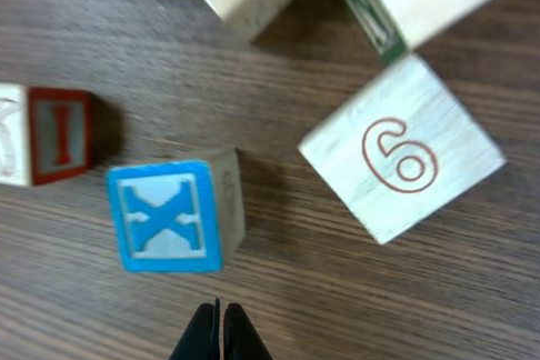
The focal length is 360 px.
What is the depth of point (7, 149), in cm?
10.5
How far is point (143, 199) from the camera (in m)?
0.097
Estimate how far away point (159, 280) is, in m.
0.135
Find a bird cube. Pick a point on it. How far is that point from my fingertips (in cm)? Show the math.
Where the fingertips would meet: pixel (220, 320), depth ≈ 9.5 cm
Bird cube: pixel (16, 126), depth ≈ 10.3 cm
Ahead = object depth - fingertip depth = 10.3 - 9.5 = 0.8 cm
Right of the fingertips ≈ -5.9 cm
Down from the fingertips ≈ -5.3 cm
Straight-line distance = √(ahead² + right² + down²) = √(0.8² + (-5.9)² + (-5.3)²) = 8.0 cm
